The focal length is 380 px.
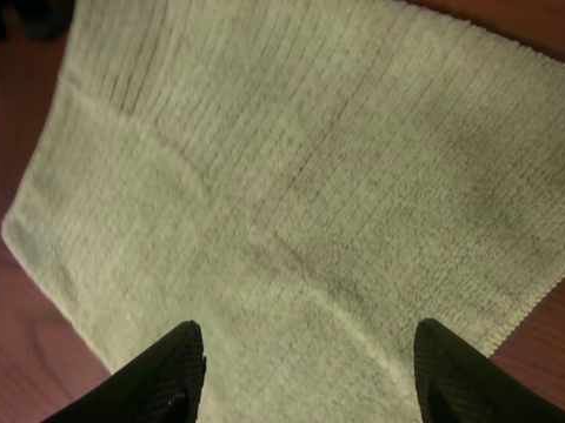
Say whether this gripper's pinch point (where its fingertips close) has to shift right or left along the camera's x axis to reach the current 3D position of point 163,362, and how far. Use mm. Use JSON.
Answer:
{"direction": "left", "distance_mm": 27}

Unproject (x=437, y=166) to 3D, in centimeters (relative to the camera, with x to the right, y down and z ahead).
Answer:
(7.4, -2.2, 17.8)

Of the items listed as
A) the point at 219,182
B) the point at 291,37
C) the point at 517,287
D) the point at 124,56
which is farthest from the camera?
the point at 124,56

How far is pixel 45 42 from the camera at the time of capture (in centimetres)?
30.1

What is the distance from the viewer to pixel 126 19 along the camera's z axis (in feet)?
0.868

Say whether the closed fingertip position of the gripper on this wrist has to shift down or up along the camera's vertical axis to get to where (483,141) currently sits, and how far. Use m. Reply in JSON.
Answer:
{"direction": "up", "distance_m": 0.067}

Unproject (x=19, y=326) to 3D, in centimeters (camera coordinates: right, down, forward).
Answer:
(-21.0, 9.2, 31.6)

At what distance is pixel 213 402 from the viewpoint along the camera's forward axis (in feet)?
0.767

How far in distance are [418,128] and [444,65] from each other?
1.25 inches

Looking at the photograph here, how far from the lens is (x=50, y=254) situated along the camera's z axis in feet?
0.982

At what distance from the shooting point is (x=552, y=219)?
0.518ft

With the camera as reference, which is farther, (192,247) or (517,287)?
(192,247)

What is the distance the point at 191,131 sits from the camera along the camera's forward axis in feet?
0.791

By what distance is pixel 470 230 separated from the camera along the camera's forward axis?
172mm

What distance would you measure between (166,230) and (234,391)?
107mm

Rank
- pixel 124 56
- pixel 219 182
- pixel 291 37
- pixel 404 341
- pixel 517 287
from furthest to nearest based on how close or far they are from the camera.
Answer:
pixel 124 56 → pixel 219 182 → pixel 291 37 → pixel 404 341 → pixel 517 287

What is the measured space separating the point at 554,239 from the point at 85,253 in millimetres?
288

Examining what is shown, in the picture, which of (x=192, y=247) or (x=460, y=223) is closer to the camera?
(x=460, y=223)

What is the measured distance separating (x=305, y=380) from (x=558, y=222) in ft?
0.481

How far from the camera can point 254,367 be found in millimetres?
221

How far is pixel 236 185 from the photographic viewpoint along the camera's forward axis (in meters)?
0.227

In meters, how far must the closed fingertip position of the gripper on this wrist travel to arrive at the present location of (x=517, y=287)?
0.121

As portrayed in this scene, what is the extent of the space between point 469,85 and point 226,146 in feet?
0.441

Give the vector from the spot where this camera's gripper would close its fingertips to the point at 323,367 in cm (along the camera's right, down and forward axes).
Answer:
(1.7, 4.9, 10.8)

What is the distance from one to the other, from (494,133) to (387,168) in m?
0.051

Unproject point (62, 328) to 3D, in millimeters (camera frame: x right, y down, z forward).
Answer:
(-164, 87, 293)
